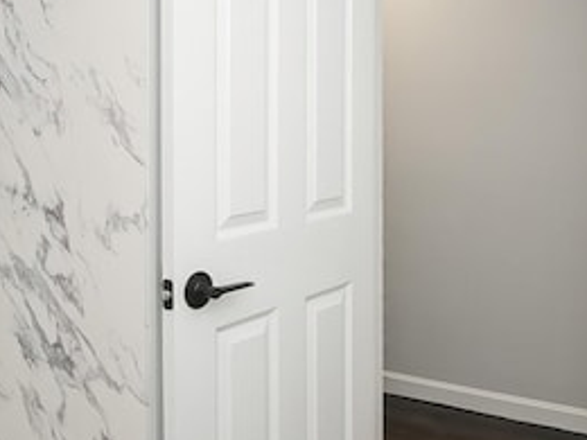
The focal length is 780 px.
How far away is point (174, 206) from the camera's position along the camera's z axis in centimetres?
163

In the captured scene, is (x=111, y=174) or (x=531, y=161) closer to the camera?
(x=111, y=174)

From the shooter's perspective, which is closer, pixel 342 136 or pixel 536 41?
pixel 342 136

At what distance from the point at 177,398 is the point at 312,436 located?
506 millimetres

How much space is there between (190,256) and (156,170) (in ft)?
0.64

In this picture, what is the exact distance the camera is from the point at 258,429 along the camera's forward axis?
1905 mm

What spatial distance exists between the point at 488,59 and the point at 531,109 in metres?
0.29

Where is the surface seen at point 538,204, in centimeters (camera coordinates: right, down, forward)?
(103, -7, 318)

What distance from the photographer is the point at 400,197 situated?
3.58 m

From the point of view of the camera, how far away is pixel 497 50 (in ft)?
10.5

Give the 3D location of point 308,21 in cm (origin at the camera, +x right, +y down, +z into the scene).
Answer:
(4, -49, 190)

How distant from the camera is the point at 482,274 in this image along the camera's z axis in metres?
3.38

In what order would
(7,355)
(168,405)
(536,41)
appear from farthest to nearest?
(536,41)
(7,355)
(168,405)

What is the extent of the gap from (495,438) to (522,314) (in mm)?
507

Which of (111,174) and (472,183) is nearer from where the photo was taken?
(111,174)

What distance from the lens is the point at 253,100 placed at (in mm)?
1773

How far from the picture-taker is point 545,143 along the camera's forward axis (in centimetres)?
313

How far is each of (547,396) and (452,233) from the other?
2.56ft

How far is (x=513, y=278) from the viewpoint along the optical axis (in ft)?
10.8

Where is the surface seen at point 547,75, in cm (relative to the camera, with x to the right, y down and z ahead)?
(105, -60, 308)

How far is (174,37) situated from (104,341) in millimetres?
693

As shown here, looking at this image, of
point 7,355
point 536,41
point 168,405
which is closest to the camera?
point 168,405

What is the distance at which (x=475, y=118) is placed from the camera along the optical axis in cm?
331
